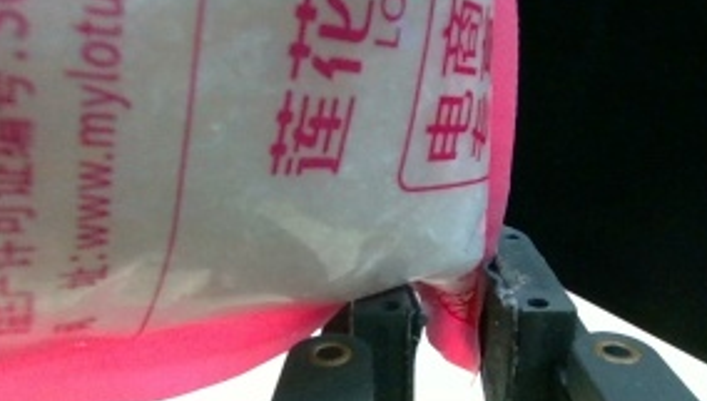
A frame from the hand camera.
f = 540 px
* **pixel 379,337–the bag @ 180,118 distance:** 40 mm
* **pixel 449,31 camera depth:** 69 mm
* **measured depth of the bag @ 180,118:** 59 mm
